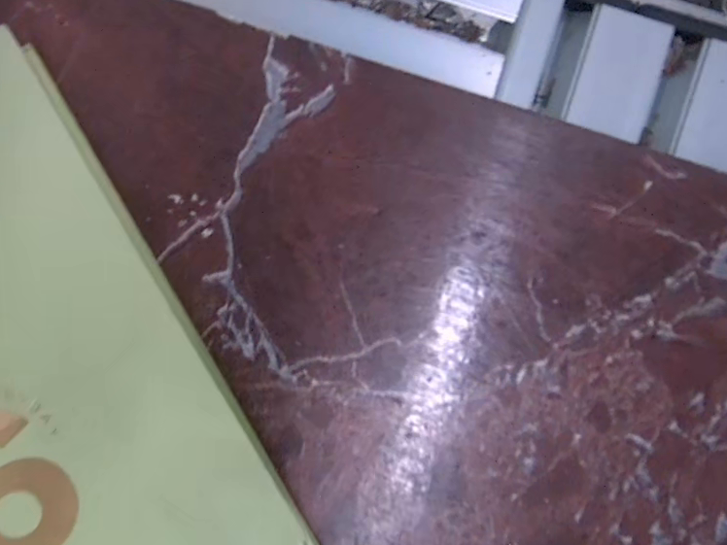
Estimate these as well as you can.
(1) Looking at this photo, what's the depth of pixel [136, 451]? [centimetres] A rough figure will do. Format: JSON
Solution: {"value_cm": 15}
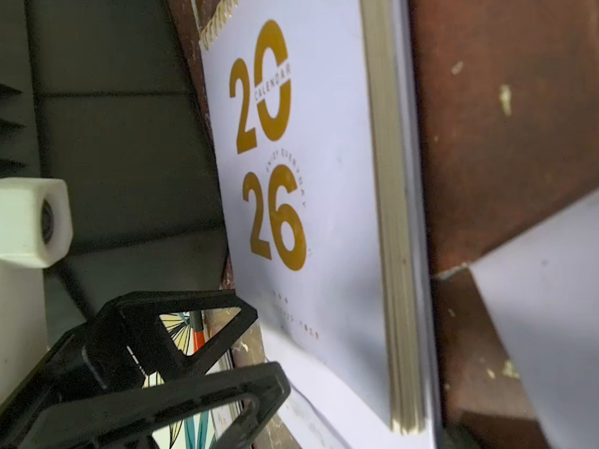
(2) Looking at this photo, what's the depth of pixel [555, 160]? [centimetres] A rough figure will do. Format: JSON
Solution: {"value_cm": 6}
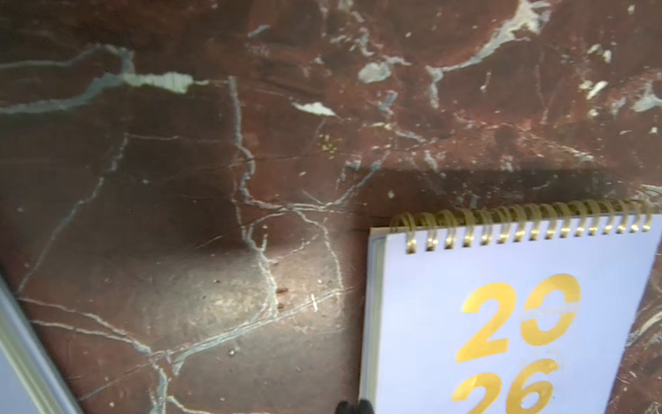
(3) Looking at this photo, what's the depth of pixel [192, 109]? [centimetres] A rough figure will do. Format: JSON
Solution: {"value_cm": 12}
